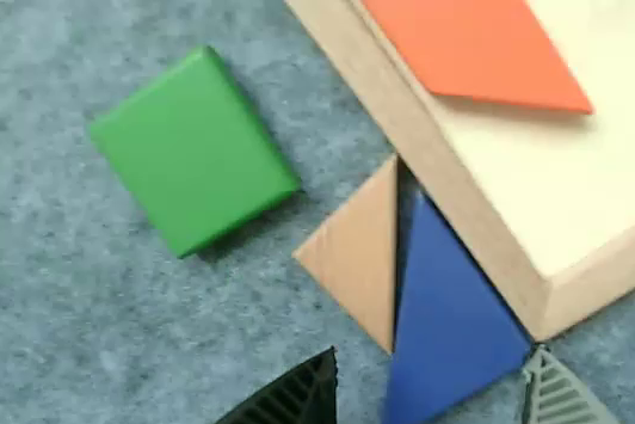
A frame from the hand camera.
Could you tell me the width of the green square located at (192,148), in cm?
3.5 centimetres.
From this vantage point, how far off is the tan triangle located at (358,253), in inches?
5.0 inches.
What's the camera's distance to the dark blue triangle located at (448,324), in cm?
12.9 centimetres.
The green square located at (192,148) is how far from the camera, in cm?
12.1 centimetres.
